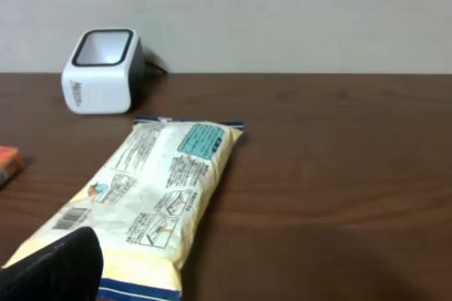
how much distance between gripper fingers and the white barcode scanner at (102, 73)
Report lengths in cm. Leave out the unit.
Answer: 44.7
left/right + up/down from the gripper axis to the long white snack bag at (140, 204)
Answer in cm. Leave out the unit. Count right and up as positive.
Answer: [-11.2, -10.5]
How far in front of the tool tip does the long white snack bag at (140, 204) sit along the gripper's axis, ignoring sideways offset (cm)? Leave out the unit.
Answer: 16.3
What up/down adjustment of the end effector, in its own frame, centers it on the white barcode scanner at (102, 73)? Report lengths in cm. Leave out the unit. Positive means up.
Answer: -5.9
